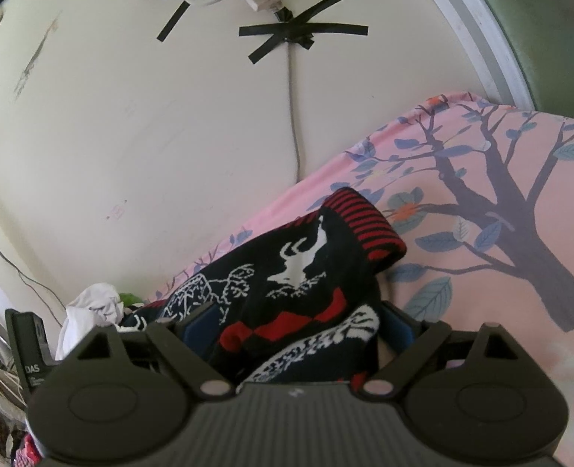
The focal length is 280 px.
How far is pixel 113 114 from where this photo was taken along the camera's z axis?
1.345ft

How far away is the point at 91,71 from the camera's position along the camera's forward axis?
363 millimetres

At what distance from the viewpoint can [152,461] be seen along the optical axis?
33 millimetres

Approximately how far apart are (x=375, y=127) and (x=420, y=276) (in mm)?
321

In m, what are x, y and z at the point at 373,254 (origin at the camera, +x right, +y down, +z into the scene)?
(0.044, 0.011, 0.137)

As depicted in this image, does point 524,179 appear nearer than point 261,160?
Yes

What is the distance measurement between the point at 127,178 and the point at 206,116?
0.204 m

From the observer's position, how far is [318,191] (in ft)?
1.357

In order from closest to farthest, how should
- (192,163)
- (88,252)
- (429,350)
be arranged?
(429,350), (192,163), (88,252)

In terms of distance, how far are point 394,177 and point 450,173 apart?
7.3cm

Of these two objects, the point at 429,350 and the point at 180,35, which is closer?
the point at 429,350

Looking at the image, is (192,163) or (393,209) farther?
(192,163)

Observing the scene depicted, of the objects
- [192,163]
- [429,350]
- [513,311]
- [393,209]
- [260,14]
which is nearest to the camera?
[429,350]

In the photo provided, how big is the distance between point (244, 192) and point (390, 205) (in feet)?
0.949

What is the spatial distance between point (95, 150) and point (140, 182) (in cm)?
13.0

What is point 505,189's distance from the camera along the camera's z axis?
5.98 inches

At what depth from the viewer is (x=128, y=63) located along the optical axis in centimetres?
36.2

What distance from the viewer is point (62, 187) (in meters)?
0.486

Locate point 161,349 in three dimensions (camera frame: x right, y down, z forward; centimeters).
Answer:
(-3.6, 3.2, 6.9)

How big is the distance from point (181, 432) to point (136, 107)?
1.671ft

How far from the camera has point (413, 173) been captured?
26.5 centimetres

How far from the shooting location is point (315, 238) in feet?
0.609

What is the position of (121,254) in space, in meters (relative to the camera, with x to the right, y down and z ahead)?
(-0.382, 0.045, 0.563)
